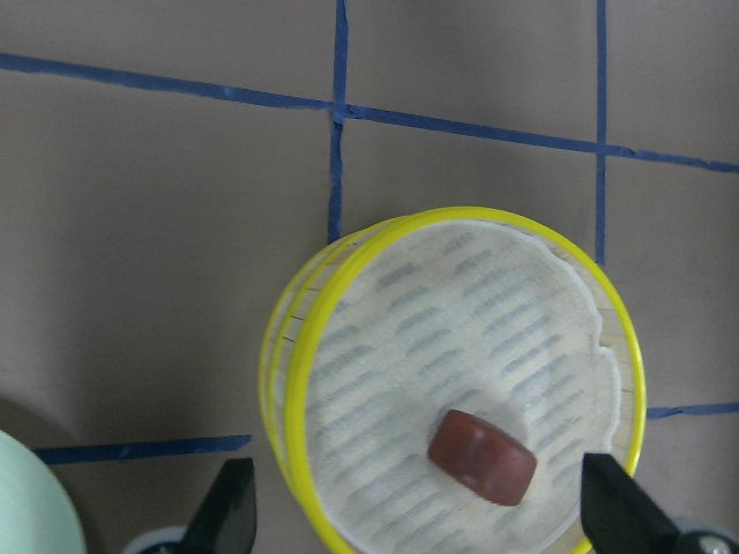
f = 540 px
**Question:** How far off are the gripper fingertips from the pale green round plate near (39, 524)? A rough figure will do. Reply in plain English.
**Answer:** roughly 0.29 m

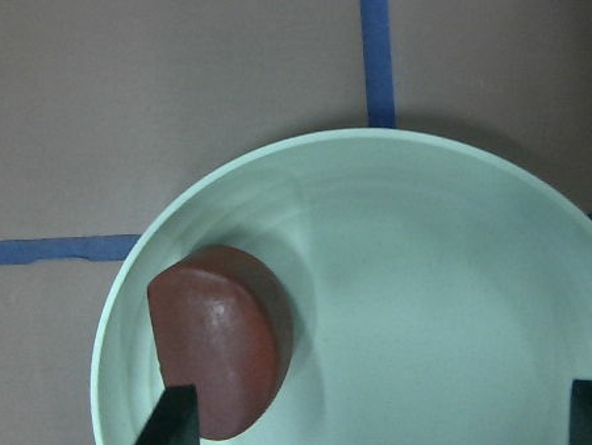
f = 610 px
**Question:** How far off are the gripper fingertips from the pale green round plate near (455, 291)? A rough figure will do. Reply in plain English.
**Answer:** roughly 0.07 m

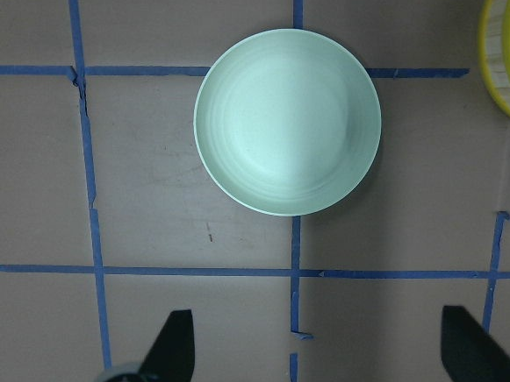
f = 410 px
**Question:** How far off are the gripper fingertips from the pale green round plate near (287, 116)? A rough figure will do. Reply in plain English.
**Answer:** roughly 0.32 m

